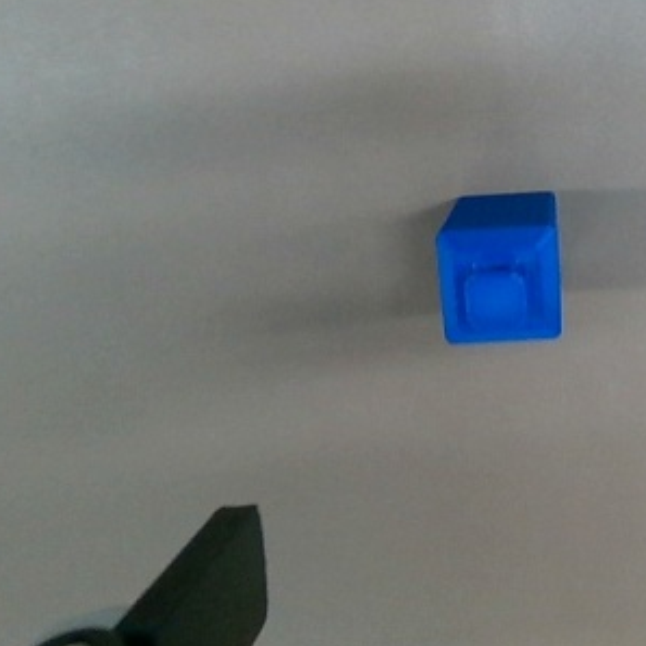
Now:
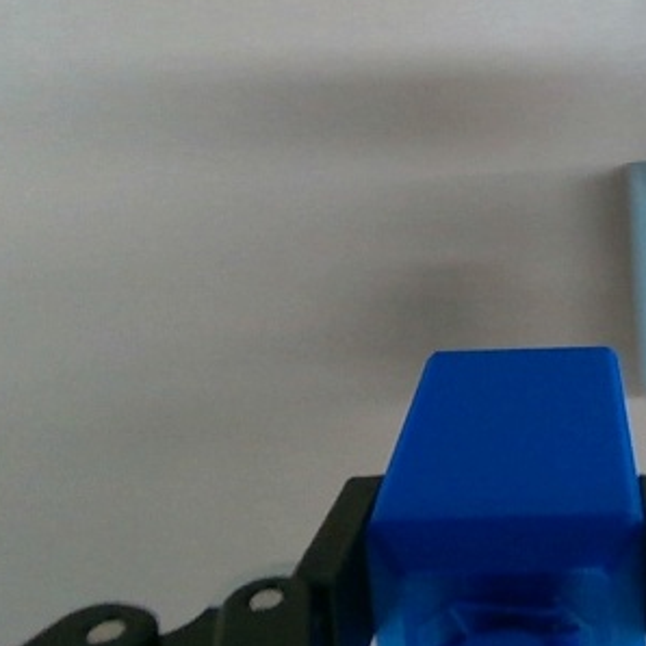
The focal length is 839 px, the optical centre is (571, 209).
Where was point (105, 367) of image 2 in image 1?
out of view
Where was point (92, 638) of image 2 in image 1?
on the gripper
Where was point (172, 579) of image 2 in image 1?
out of view
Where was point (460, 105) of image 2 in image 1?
out of view
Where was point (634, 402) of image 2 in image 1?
out of view
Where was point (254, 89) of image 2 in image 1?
out of view
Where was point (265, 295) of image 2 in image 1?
out of view
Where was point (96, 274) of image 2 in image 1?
out of view
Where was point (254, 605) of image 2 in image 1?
on the gripper
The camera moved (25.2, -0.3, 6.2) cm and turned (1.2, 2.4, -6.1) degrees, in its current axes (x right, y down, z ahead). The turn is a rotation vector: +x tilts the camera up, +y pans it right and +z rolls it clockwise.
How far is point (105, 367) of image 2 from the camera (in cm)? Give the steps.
Same point in image 1: out of view, so can't triangulate
Estimated depth ≈ 34.3 cm
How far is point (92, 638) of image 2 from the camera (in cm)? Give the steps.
Same point in image 1: it moves with the camera, so can't triangulate
Estimated depth ≈ 9.9 cm
